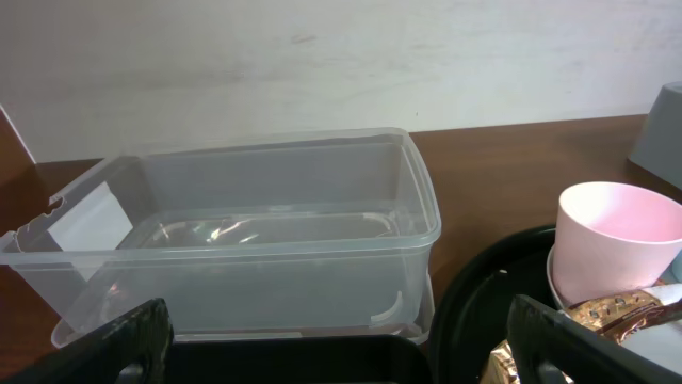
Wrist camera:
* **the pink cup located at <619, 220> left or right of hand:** Right.
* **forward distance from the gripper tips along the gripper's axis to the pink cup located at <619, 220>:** 162 millimeters.
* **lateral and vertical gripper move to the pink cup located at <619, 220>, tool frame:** 219 millimeters right, 66 millimeters down.
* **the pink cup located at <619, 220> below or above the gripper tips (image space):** Above.
